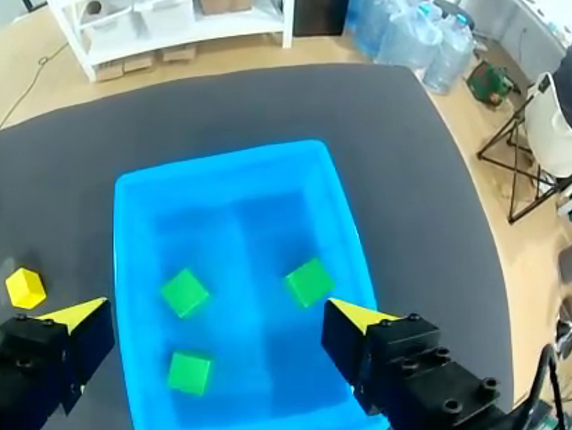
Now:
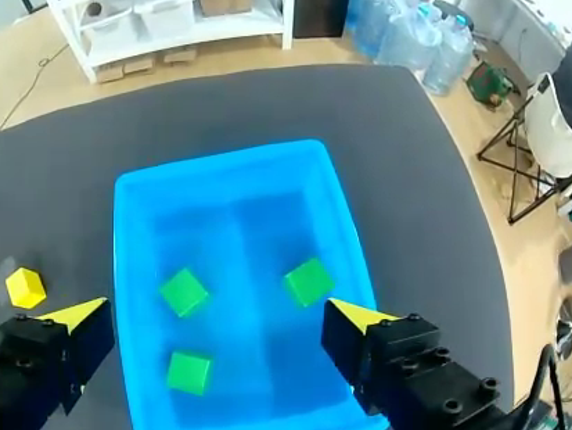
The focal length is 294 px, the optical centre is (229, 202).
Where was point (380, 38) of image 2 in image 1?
[380, 37]
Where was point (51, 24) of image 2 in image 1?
[51, 22]
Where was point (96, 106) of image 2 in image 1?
[95, 105]
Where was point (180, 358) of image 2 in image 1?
[181, 358]
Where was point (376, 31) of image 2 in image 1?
[376, 30]
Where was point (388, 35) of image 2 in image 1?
[388, 34]
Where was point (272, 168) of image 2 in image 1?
[272, 168]
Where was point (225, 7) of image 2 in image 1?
[224, 6]
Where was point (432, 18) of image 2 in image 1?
[433, 17]
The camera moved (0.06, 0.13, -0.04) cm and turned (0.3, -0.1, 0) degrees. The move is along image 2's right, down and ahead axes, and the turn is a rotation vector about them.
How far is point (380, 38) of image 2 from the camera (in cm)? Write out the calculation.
Same point in image 1: (380, 37)
Lens distortion: too large to triangulate
Estimated depth ≈ 114.5 cm
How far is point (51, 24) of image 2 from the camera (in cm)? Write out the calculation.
Same point in image 1: (51, 22)
Lens distortion: too large to triangulate
Estimated depth ≈ 197.6 cm
